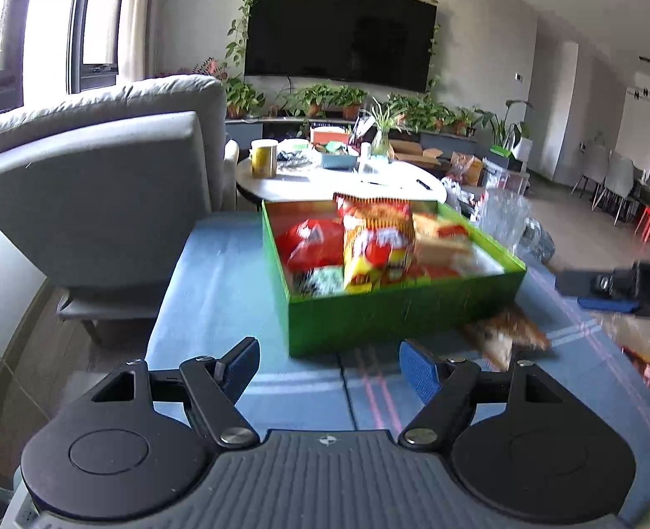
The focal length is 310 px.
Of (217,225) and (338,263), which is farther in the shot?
(217,225)

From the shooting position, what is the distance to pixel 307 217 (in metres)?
0.416

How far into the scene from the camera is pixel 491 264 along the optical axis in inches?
13.87

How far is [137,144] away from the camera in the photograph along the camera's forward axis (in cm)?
39.9

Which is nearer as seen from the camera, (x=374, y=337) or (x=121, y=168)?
(x=374, y=337)

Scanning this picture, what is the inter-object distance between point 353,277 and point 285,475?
23.5cm

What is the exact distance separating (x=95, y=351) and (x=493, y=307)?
3.494ft

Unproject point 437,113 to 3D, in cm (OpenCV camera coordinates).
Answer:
(96.4, -130.3, 237.8)

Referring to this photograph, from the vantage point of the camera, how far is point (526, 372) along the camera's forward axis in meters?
0.080

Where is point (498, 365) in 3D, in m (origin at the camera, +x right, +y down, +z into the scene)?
(0.168, 0.097, 0.261)

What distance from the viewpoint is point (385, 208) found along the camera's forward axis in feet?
1.128

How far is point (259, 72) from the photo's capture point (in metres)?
2.065

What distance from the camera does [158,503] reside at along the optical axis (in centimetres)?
3.6

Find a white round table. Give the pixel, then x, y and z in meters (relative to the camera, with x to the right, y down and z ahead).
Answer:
(340, 182), at (0.050, -0.257, 0.975)

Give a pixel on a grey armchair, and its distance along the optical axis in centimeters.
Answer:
(101, 190), 44.6 centimeters

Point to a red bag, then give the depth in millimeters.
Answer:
[315, 245], 327 millimeters

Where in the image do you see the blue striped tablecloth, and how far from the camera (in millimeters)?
(219,291), 335 millimeters

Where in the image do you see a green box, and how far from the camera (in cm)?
(395,320), 27.8 cm

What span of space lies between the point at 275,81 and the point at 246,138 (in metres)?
0.541

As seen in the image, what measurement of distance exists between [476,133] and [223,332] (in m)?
3.079

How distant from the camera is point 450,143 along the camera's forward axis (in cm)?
250.9

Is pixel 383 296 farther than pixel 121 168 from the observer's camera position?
No

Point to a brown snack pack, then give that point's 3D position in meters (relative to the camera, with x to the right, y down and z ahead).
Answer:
(507,334), at (0.190, 0.071, 0.283)
